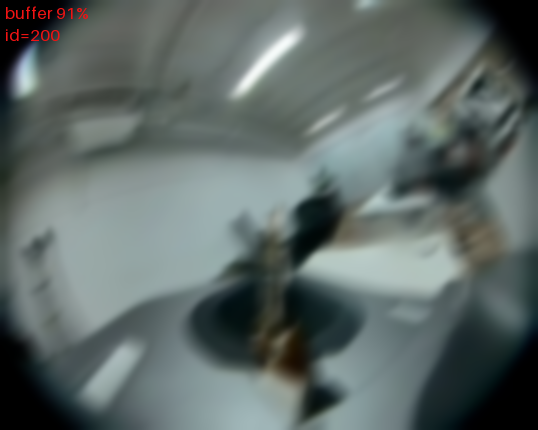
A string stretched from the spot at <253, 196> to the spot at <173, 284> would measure 168 cm.
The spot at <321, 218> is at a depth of 71 cm.
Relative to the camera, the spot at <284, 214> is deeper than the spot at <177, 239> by 127 cm.
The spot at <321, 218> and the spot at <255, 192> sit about 164 cm from each other.
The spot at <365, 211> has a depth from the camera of 80 cm.
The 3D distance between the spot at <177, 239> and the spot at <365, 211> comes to 182 cm.
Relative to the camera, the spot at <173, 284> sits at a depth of 106 cm.
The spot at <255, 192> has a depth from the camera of 220 cm.
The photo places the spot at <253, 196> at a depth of 214 cm.
